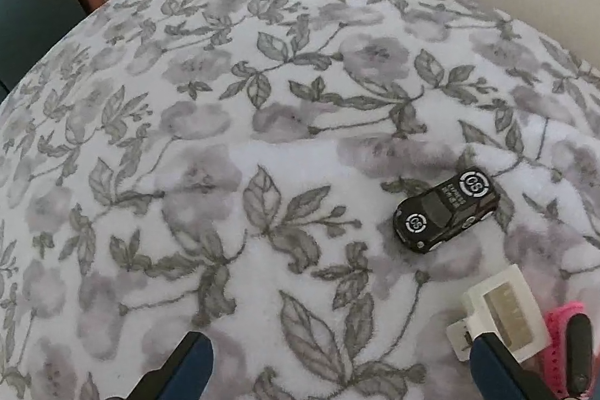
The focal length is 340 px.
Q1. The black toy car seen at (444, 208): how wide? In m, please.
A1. 0.03 m.

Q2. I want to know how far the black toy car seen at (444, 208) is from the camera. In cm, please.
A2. 19 cm.

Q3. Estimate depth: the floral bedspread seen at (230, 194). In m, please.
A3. 0.22 m.

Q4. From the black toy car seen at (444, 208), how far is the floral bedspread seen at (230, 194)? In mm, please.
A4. 138 mm.

